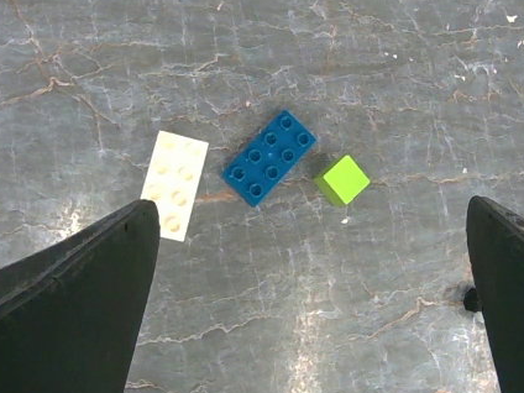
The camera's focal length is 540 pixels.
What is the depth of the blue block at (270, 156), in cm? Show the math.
Physical size ~ 6.4 cm
Edge pixels: (236, 192), (301, 124)
Size in pixels = sqrt((301 - 236)**2 + (192 - 124)**2) = 94 px
Distance from the camera = focal length * physical size / size in pixels = 540 * 6.4 / 94 = 36.8 cm
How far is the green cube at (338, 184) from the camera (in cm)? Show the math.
Physical size ~ 2.8 cm
Edge pixels: (326, 195), (359, 168)
Size in pixels = sqrt((359 - 326)**2 + (195 - 168)**2) = 43 px
Distance from the camera = focal length * physical size / size in pixels = 540 * 2.8 / 43 = 35.2 cm
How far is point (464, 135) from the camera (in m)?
0.418
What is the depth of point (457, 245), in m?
0.402
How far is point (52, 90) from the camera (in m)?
0.334
